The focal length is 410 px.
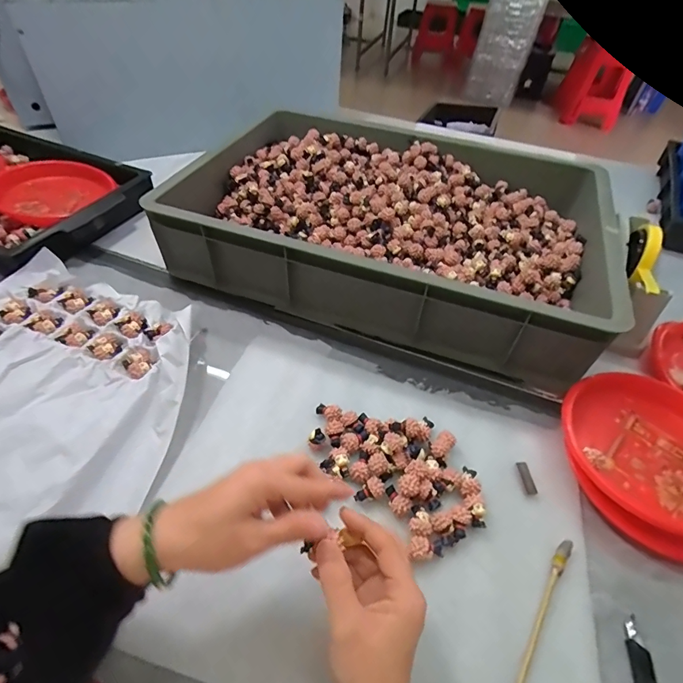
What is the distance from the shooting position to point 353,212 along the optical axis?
0.661 meters

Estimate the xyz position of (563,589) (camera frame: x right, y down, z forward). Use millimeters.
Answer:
(194, 216, 360)

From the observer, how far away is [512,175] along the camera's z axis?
73.0cm

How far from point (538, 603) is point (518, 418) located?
0.194 m

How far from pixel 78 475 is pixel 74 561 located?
13.8 cm

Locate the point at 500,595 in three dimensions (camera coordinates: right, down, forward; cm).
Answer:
(13.7, 21.8, 35.4)

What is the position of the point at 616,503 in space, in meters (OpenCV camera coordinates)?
(0.269, 0.158, 0.404)

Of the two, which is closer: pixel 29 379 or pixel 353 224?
pixel 29 379

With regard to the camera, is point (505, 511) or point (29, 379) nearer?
point (505, 511)

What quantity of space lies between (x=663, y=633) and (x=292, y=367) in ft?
1.417

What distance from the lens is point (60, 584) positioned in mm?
268

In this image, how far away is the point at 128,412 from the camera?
44.4 cm

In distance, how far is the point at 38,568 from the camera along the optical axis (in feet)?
0.879

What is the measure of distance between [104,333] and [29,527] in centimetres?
28.6

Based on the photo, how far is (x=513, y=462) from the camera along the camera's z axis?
0.444 m

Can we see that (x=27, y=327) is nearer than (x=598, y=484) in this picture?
No

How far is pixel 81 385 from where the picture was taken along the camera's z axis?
1.488 feet

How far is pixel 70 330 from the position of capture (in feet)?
1.668

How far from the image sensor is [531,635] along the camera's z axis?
33.4 centimetres

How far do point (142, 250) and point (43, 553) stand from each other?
0.563m

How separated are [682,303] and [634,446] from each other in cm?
39.1

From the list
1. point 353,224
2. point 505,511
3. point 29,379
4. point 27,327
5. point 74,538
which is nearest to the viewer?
point 74,538

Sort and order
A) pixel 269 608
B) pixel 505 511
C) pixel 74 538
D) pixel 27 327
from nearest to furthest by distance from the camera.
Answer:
1. pixel 74 538
2. pixel 269 608
3. pixel 505 511
4. pixel 27 327
